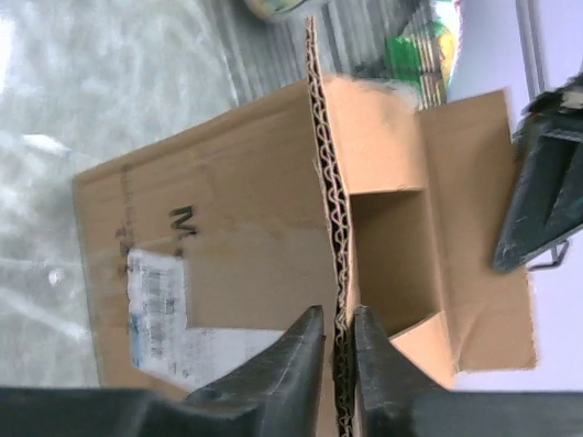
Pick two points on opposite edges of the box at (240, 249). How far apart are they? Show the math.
Physical span ≈ 27.4 cm
Edge pixels: (86, 270), (503, 214)
Apparent span = √((503 − 86)² + (270 − 214)²) = 421 px
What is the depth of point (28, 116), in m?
0.274
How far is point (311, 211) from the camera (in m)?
0.181
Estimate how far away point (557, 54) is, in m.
0.679
